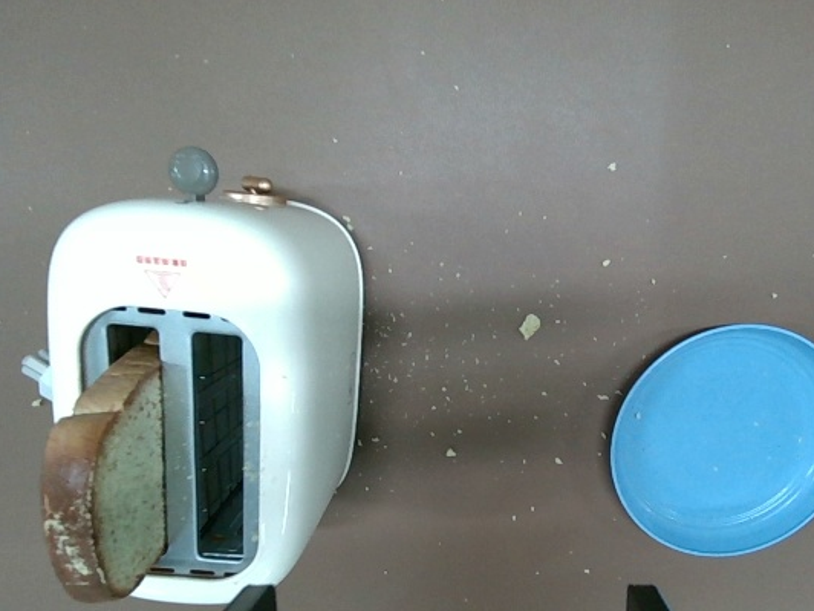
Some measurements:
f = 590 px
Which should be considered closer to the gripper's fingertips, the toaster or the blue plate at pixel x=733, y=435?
the toaster
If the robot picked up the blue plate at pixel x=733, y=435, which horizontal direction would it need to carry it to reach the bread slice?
left
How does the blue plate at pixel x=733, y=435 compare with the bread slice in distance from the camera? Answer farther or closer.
farther
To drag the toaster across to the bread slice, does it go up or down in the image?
down
